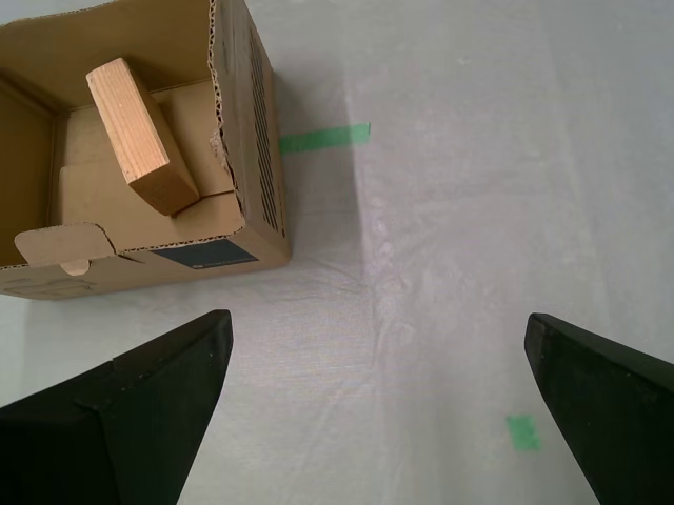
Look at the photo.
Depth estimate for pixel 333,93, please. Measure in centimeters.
Its depth is about 38.8 centimeters.
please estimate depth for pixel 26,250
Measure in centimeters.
Approximately 25.2 centimeters.
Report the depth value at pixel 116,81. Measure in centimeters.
Looks like 34.0 centimeters.
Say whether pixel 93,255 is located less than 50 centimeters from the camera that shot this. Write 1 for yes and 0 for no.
1
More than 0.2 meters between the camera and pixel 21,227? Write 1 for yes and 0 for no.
1
